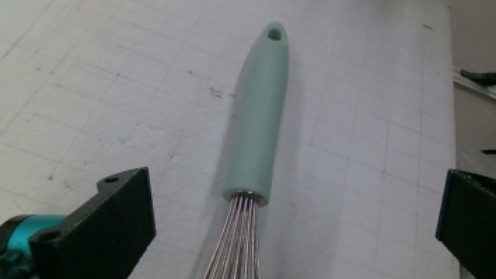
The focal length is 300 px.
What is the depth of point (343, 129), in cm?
19.0
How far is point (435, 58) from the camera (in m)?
0.240
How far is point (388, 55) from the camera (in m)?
0.231
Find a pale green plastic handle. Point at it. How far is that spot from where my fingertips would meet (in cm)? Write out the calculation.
Where the fingertips would meet: at (292, 181), depth: about 11.2 cm
Pale green plastic handle: at (259, 101), depth: about 15.6 cm
Ahead = object depth - fingertip depth = 15.6 - 11.2 = 4.4 cm
Right of the fingertips: about -1.3 cm
Down from the fingertips: about -3.8 cm
Straight-line distance = sqrt(ahead^2 + right^2 + down^2) = sqrt(4.4^2 + (-1.3)^2 + (-3.8)^2) = 6.0 cm
